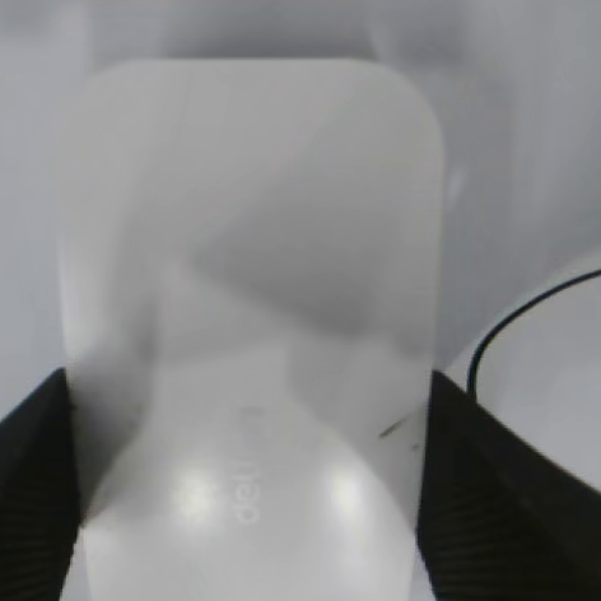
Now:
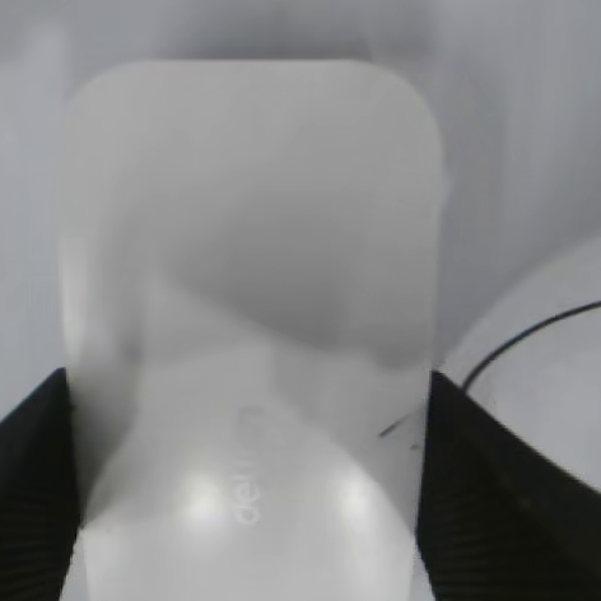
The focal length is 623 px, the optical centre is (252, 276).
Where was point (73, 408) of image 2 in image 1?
on the gripper
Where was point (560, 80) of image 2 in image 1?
out of view
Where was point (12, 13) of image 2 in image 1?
out of view
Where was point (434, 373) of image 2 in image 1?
on the gripper
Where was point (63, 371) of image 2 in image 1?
on the gripper
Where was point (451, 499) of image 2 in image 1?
on the gripper
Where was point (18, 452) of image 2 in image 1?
on the gripper
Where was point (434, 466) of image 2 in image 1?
on the gripper
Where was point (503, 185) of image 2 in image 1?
out of view
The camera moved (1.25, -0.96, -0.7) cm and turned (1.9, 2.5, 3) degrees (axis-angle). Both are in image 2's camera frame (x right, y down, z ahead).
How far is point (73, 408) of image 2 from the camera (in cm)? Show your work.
In image 1: it moves with the camera, so can't triangulate
Estimated depth ~ 10.4 cm
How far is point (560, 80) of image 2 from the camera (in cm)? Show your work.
In image 1: out of view, so can't triangulate
Estimated depth ~ 11.5 cm
